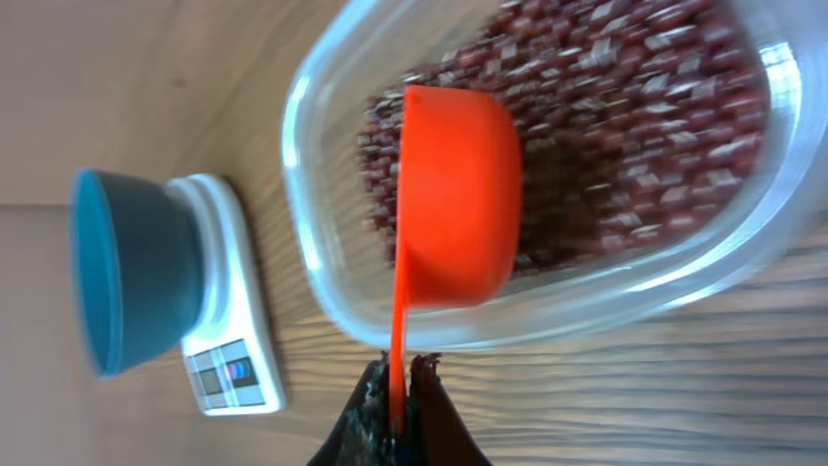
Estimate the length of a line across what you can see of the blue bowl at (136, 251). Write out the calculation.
True span ~ 13.9 cm
Edge pixels: (129, 177), (146, 360)
Apparent span = sqrt((146 - 129)**2 + (360 - 177)**2) = 184 px
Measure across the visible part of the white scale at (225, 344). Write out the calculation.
True span ~ 20.9 cm
Edge pixels: (188, 176), (242, 413)
Apparent span = sqrt((242 - 188)**2 + (413 - 176)**2) = 243 px
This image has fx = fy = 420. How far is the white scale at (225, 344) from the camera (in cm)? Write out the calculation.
Depth = focal length * true span / apparent span = 420 * 20.9 / 243 = 36.1 cm
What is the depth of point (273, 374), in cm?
32.5
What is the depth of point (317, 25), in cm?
28.1
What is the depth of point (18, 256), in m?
0.885
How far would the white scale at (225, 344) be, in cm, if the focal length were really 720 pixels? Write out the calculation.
Depth = focal length * true span / apparent span = 720 * 20.9 / 243 = 61.9 cm
